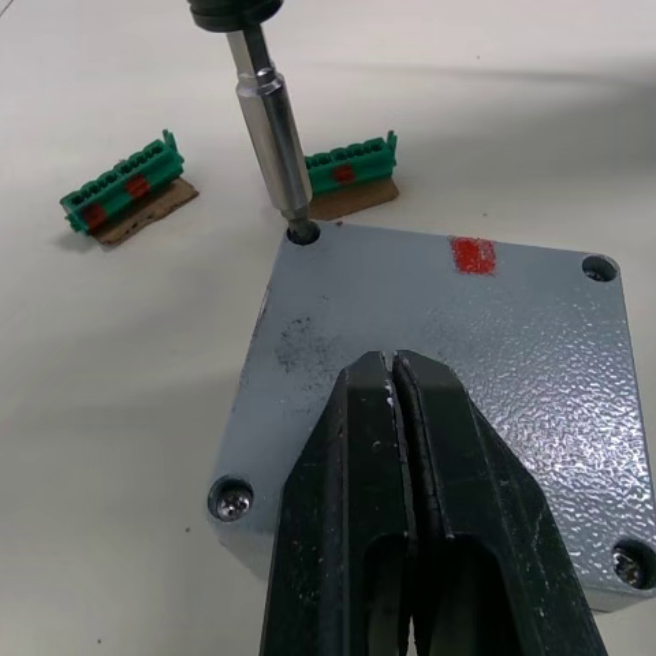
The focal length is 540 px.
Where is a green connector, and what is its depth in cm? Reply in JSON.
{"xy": [151, 170], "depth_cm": 20.2}
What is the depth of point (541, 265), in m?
0.116
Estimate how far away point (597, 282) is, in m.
0.115
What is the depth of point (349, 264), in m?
0.116
